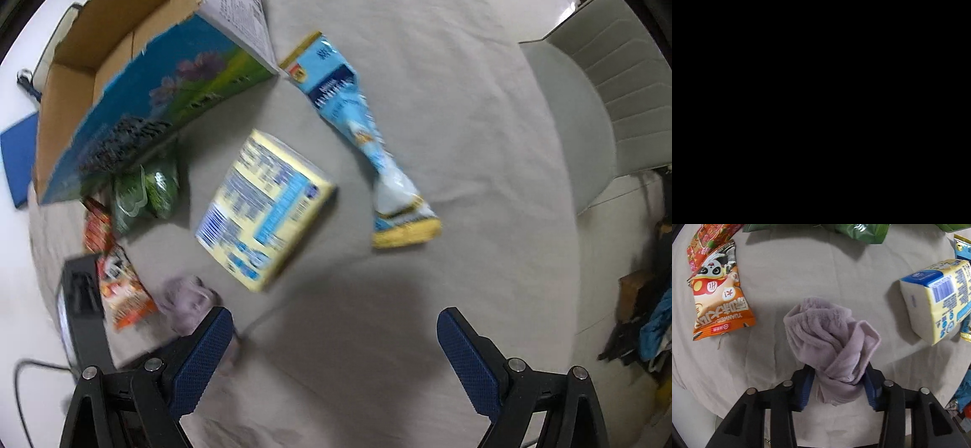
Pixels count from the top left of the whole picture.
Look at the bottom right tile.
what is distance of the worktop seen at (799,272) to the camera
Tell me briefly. Looks like 10.6 cm.
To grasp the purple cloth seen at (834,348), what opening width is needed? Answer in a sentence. I'd say 5.9 cm.
